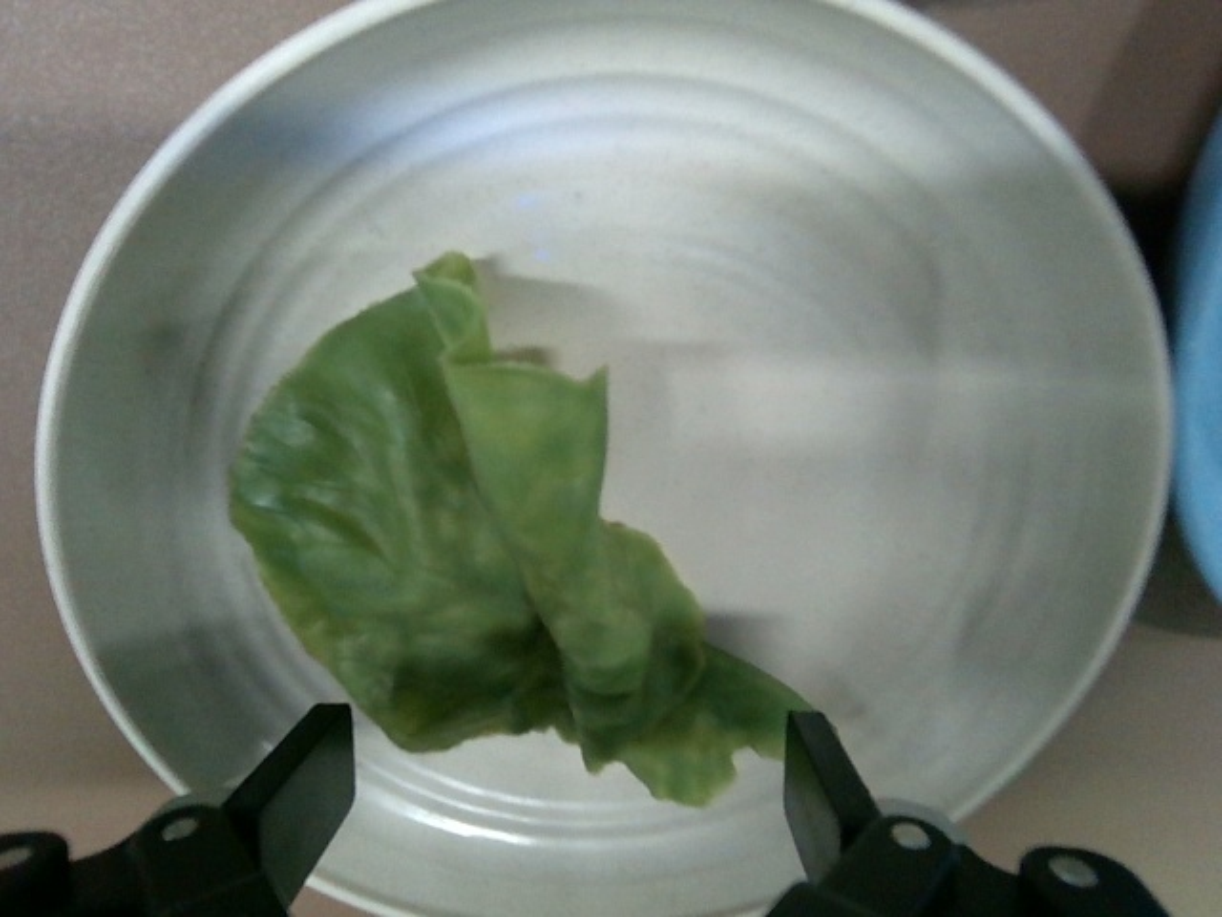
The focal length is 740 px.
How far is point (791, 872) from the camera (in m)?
0.174
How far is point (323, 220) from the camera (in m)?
0.118
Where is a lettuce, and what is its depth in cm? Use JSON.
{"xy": [417, 472], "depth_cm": 12.8}
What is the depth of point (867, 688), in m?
0.168
